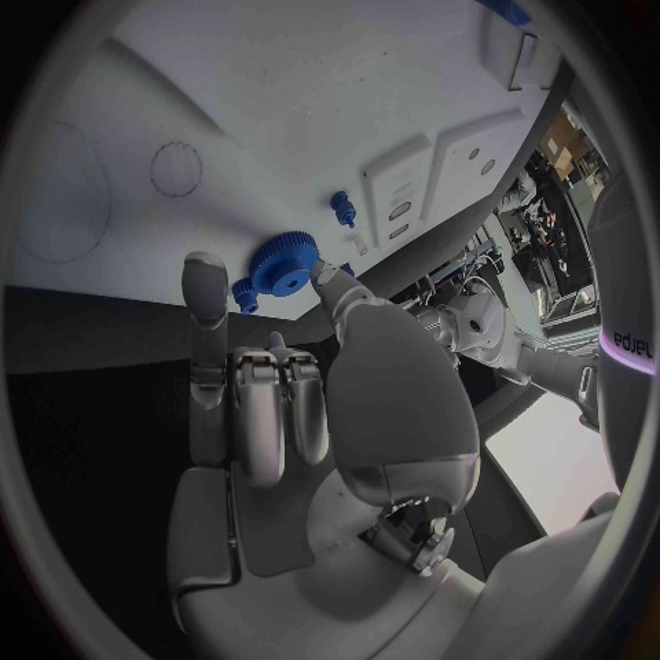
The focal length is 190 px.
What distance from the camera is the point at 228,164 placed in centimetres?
6.5

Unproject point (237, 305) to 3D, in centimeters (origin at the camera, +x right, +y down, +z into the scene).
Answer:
(-9.2, -2.0, 18.1)

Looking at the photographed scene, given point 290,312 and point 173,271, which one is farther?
point 290,312

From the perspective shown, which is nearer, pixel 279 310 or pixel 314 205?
pixel 314 205

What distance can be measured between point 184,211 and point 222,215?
0.02 meters

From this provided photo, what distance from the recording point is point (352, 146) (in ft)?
0.28

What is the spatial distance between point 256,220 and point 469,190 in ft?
0.82

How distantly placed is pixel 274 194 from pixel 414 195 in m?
0.13

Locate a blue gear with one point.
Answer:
(285, 266)

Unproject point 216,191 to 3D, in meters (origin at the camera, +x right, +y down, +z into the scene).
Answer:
(-0.054, -0.055, 0.073)

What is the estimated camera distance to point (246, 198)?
8.7 cm

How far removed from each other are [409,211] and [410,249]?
15.2cm

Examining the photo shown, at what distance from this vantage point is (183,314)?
14.9 centimetres

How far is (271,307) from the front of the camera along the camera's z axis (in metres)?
0.23

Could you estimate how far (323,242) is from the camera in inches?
6.46

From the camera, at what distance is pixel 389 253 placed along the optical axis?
0.27 metres

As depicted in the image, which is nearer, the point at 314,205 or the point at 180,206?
the point at 180,206

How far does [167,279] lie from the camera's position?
0.10 metres
